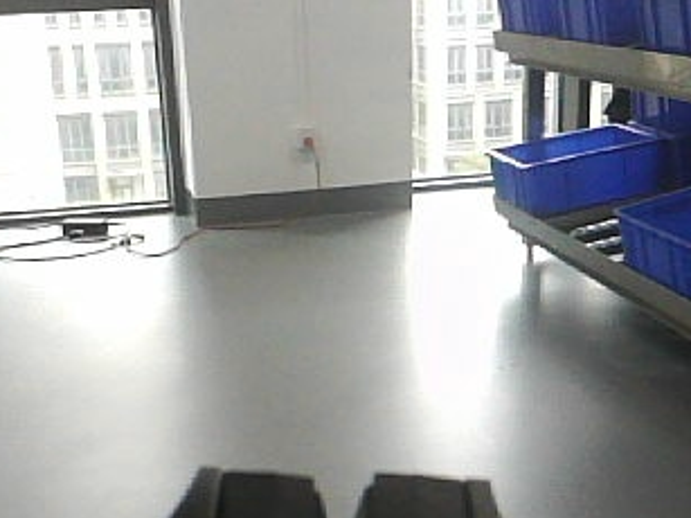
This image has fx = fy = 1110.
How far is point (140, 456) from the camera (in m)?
2.272
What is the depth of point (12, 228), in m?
4.270
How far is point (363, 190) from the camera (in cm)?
431.9
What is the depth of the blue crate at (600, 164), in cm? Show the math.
True size ≈ 50.5 cm
Edges: (495, 187), (664, 151)
Size in the image = √((664 - 495)² + (187 - 151)²) = 173 px
Distance from the camera = focal length · true size / size in the image = 1110 · 50.5 / 173 = 324.0 cm
